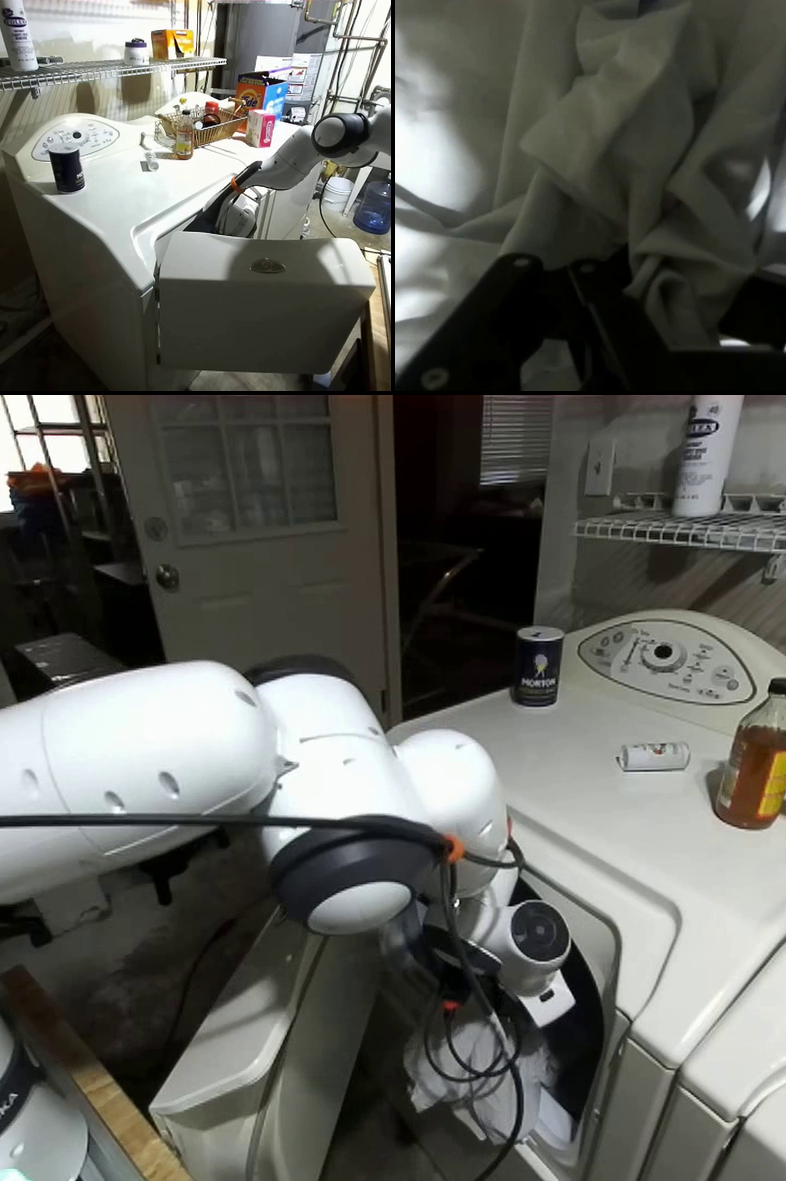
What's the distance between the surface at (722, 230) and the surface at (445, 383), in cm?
8.0
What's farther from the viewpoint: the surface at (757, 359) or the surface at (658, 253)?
surface at (658, 253)
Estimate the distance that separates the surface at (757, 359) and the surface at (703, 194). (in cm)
4.8
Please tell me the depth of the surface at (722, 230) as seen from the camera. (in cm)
12.5
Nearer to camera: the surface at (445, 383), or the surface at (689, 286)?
surface at (445, 383)
